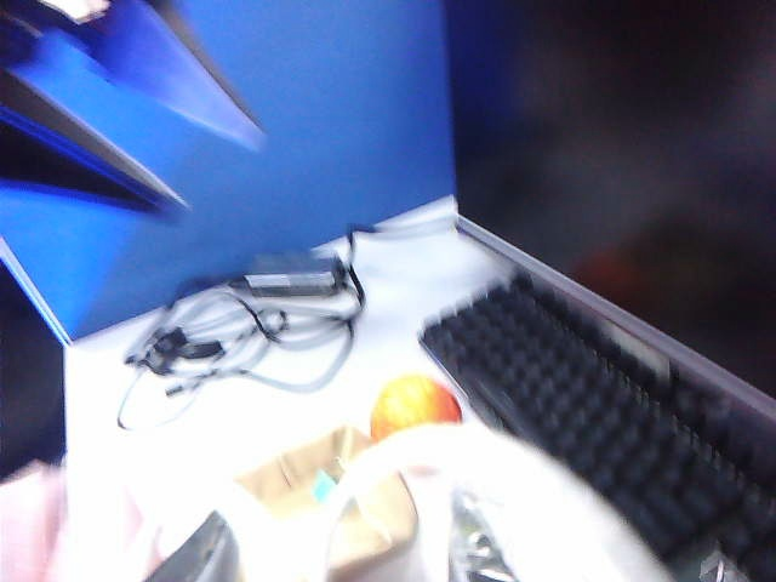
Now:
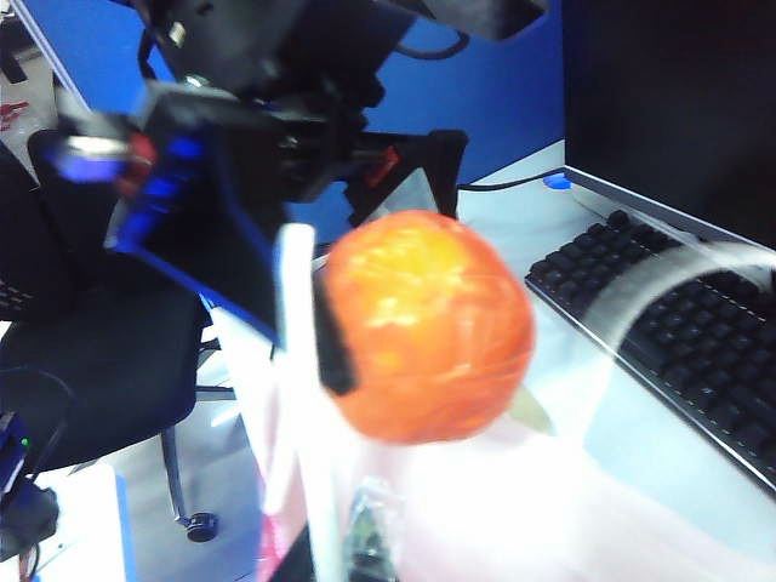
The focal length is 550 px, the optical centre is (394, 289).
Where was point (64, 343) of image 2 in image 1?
out of view
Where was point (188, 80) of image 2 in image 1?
out of view
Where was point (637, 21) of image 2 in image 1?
[521, 65]
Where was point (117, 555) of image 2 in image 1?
out of view
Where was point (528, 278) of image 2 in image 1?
[424, 342]
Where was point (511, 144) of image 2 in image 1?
[428, 189]
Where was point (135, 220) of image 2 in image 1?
moved
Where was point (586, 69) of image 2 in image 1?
[474, 115]
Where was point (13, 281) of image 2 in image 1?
out of view
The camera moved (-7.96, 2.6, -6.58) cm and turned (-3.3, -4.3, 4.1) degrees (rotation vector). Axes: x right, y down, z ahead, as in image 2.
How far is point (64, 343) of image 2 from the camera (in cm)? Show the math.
In image 1: out of view, so can't triangulate
Depth by eye: about 121.9 cm
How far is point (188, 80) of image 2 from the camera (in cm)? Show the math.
In image 1: out of view, so can't triangulate
Depth by eye: about 19.2 cm
